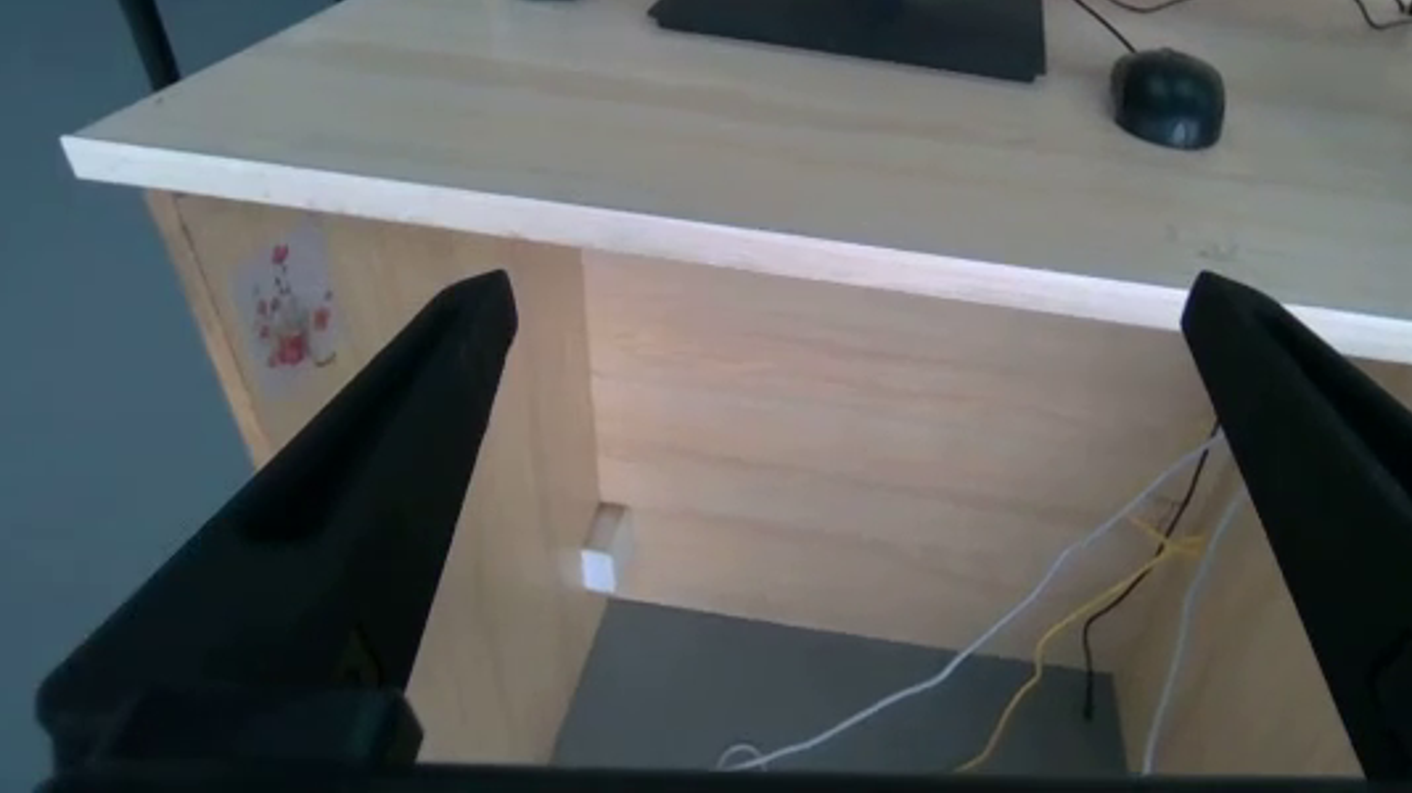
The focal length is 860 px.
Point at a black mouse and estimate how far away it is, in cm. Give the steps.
Position in the image: (1167, 83)
Edge pixels: (1114, 100), (1222, 100)
Apparent size = 1222 − 1114 = 108 px
Real size ≈ 5.1 cm
Distance = focal length × real size ÷ apparent size = 860 × 5.1 ÷ 108 = 40.6 cm
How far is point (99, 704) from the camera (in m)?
0.063
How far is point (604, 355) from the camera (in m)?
0.951
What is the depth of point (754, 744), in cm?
108.0
